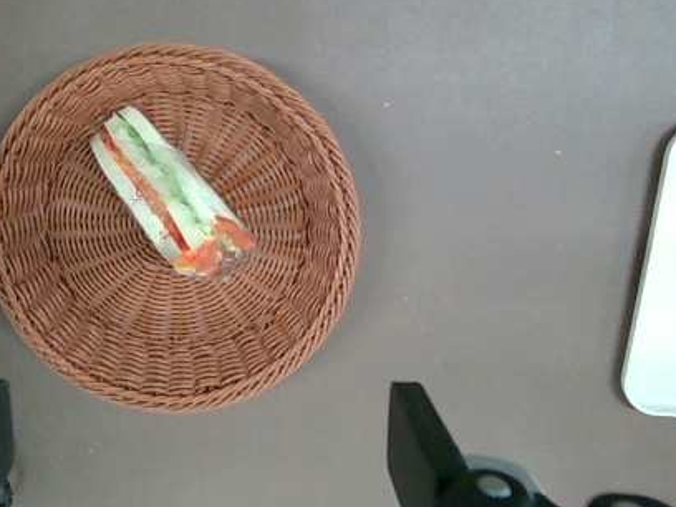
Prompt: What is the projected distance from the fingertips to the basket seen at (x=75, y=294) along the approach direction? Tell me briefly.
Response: Still 37.5 centimetres.

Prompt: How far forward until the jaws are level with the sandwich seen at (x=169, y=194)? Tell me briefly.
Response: Roughly 28.0 centimetres.

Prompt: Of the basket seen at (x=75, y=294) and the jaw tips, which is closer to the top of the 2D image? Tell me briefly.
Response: The basket seen at (x=75, y=294) is nearer the top of the 2D image than the jaw tips.

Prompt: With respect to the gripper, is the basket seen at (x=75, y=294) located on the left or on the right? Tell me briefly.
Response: Left, judging by the image.

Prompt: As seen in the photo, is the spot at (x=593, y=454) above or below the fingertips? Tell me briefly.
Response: The spot at (x=593, y=454) appears below the fingertips in the photo.

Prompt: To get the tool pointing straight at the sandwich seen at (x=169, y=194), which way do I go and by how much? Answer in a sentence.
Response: The move is 4.3 centimetres to the left and 0.0 centimetres up.

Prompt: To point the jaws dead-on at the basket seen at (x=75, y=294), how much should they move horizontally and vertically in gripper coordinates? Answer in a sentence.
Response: Aligning the claw with the basket seen at (x=75, y=294) in the gripper's own frame takes 13.8 centimetres to the left and 10.3 centimetres down.

